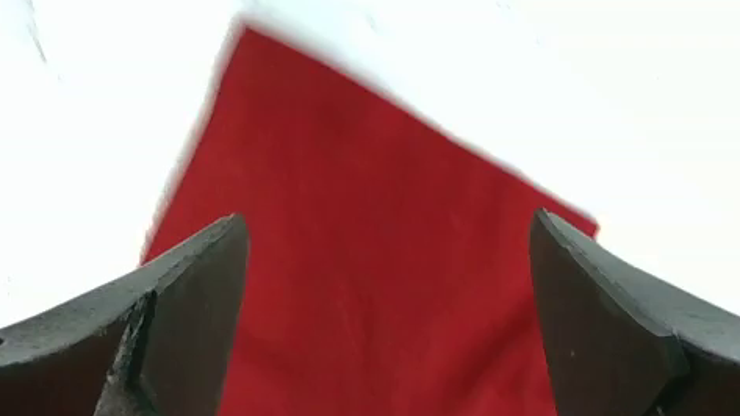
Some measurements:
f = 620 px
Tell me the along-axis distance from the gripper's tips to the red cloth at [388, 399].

about 0.008m

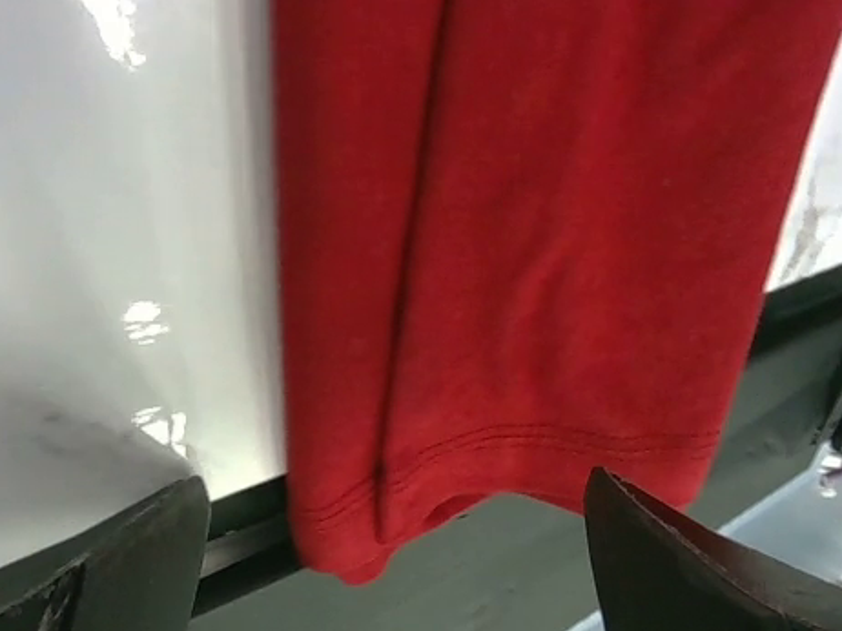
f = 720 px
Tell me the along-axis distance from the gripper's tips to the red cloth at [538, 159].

about 0.048m

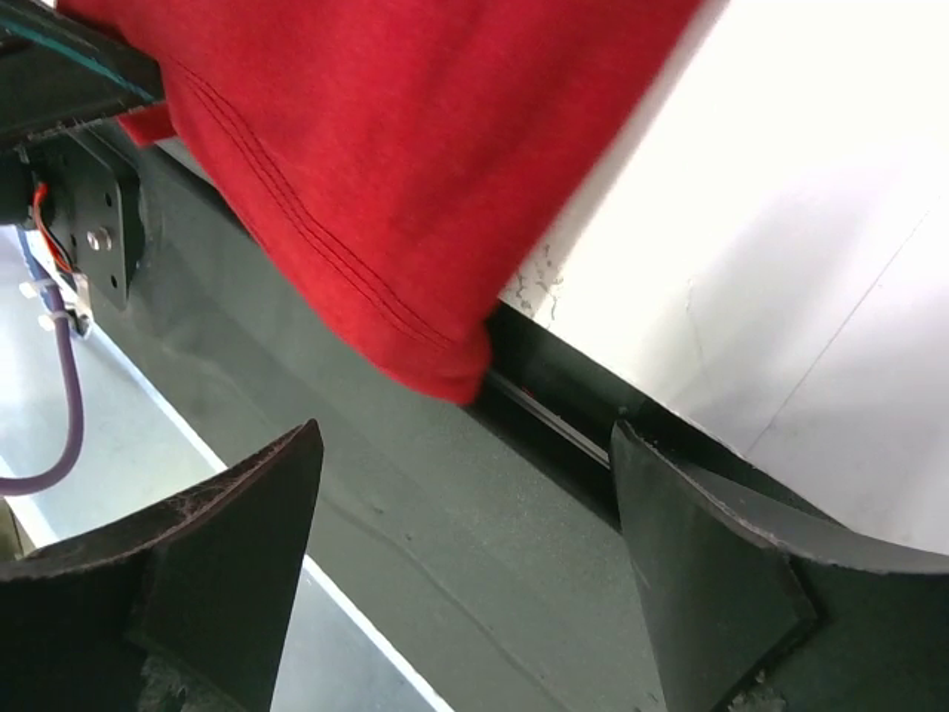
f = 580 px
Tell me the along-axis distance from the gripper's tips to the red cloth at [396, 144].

about 0.040m

